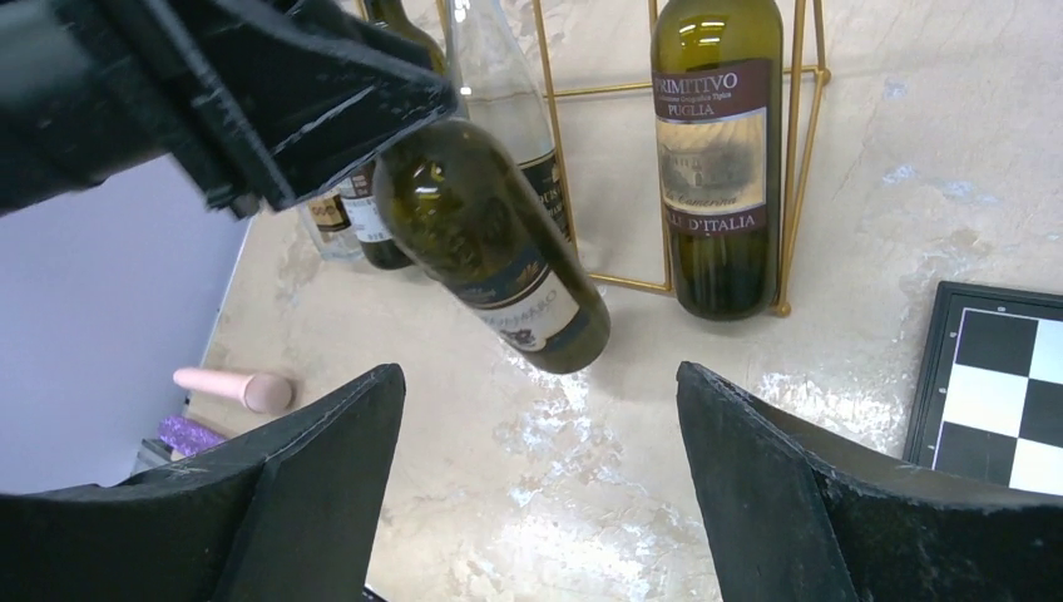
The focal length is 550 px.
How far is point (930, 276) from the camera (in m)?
0.365
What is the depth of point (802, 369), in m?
0.390
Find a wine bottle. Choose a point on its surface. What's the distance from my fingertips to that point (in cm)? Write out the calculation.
Where the fingertips would meet: pixel (534, 405), depth ≈ 14.8 cm
Wine bottle: pixel (717, 36), depth ≈ 28.9 cm
Ahead = object depth − fingertip depth = 28.9 − 14.8 = 14.1 cm
Right of the fingertips ≈ 9.6 cm
Down from the fingertips ≈ -17.1 cm
Total distance = √(ahead² + right² + down²) = √(14.1² + 9.6² + (-17.1)²) = 24.2 cm
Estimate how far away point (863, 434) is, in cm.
36.3
